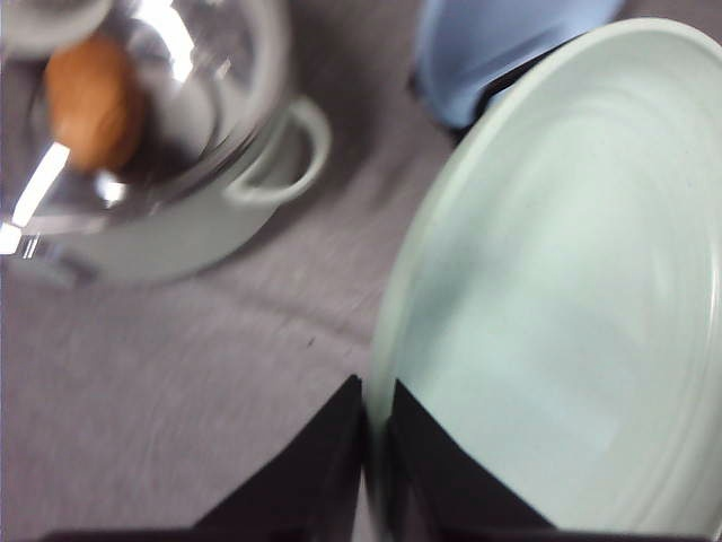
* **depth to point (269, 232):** 16 inches.
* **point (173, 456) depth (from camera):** 14 inches.
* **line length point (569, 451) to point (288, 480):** 5 inches.
